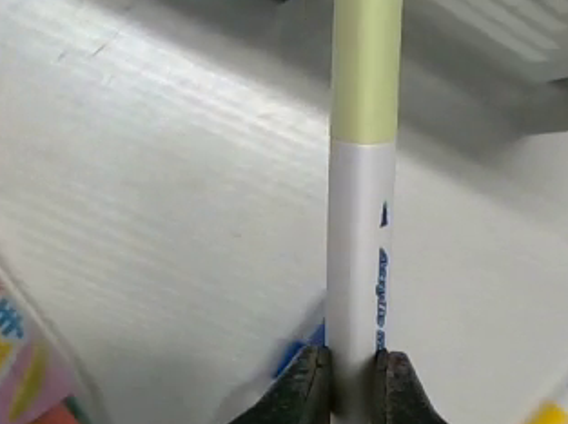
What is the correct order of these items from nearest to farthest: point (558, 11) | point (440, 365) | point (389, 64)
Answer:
point (389, 64), point (558, 11), point (440, 365)

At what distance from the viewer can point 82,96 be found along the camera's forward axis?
9.93 inches

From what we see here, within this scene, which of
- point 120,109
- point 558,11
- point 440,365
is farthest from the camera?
point 440,365

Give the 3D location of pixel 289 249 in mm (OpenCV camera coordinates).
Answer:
(2, 14, 267)

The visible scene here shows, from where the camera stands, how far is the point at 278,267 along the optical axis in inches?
10.48

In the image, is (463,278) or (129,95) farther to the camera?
(463,278)

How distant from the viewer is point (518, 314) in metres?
0.286

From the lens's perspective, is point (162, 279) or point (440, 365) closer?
point (162, 279)

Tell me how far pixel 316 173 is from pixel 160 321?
0.078 metres

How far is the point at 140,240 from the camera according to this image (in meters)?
0.257

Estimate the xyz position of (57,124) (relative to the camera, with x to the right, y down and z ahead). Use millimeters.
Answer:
(-74, -28, 251)

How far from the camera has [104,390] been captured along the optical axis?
0.841ft

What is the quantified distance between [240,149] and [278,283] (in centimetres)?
5.1

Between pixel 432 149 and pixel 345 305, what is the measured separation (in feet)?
0.486

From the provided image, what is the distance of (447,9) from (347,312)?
0.132 m

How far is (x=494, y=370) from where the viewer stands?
0.934ft

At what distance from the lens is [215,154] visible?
0.856 ft

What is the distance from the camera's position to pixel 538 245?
28.6cm

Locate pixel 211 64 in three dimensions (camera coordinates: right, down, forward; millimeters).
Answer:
(-24, -51, 260)

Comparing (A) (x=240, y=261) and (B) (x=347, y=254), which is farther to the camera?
(A) (x=240, y=261)

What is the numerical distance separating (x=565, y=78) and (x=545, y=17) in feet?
0.164

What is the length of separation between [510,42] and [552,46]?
0.019m

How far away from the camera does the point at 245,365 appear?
265 millimetres
